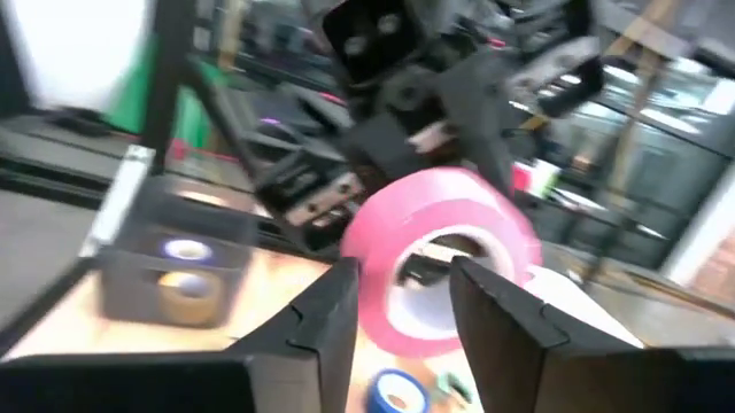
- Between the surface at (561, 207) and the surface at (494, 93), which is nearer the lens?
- Between the surface at (494, 93) and the surface at (561, 207), the one closer to the camera is the surface at (494, 93).
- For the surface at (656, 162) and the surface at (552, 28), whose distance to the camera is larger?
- Ranking the surface at (656, 162) and the surface at (552, 28) by depth, the farther comes out as the surface at (656, 162).
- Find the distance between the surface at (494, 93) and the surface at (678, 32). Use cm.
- The 3D distance between the surface at (494, 93) and the surface at (678, 32) comes to 417.8 centimeters.
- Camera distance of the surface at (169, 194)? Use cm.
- Along the camera's viewing axis, the surface at (169, 194) is 49.9 centimeters out.
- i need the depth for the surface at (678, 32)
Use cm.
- As far as I can tell, the surface at (678, 32) is 314.9 centimeters from the camera.
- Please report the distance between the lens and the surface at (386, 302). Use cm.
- The distance from the camera to the surface at (386, 302) is 11.2 centimeters.
